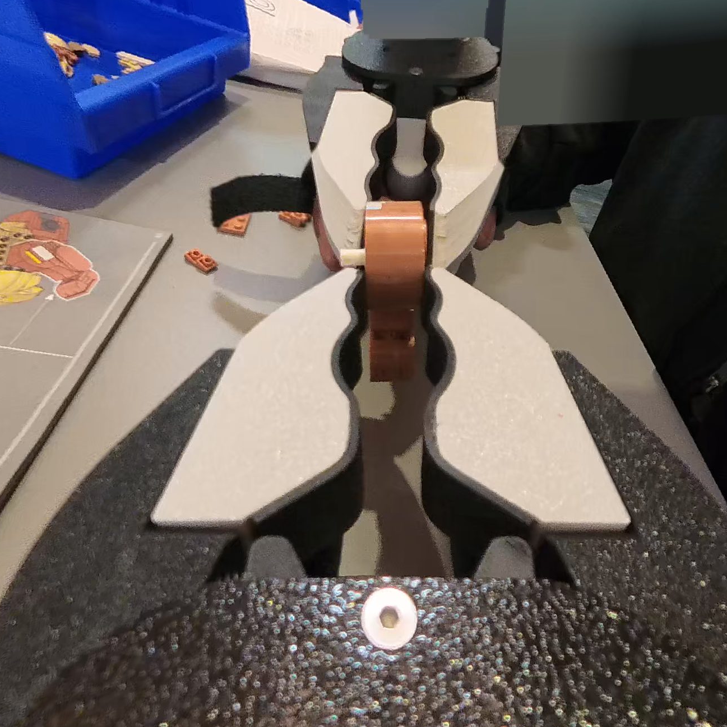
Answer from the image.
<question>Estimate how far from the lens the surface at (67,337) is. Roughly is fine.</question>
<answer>0.20 m</answer>
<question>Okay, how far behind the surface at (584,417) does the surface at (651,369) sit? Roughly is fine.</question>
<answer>0.19 m</answer>
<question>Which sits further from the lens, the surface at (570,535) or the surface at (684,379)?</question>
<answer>the surface at (684,379)</answer>
